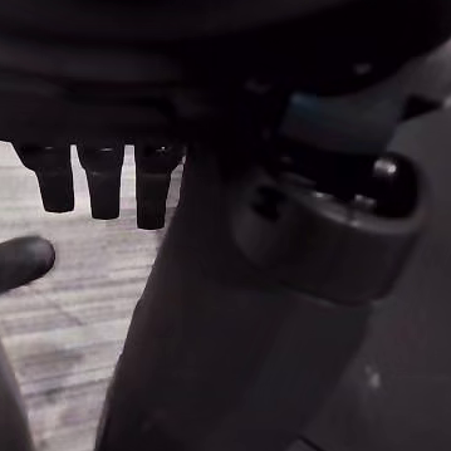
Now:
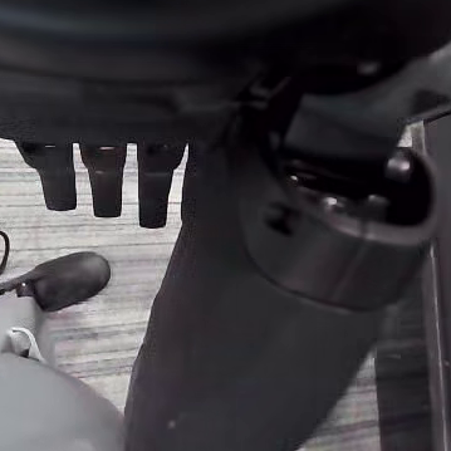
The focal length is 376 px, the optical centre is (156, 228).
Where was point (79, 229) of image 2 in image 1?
moved
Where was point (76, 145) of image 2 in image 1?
on the gripper
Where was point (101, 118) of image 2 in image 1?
on the gripper
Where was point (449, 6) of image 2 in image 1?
on the gripper
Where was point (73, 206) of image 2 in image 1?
on the gripper
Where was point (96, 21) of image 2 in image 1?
on the gripper
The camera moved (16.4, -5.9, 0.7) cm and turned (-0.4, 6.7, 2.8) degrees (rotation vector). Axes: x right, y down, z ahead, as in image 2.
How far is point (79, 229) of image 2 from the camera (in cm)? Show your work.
Same point in image 1: it moved, so can't triangulate
Depth ≈ 6.5 cm
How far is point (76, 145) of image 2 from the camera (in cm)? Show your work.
Same point in image 1: it moves with the camera, so can't triangulate
Depth ≈ 6.4 cm
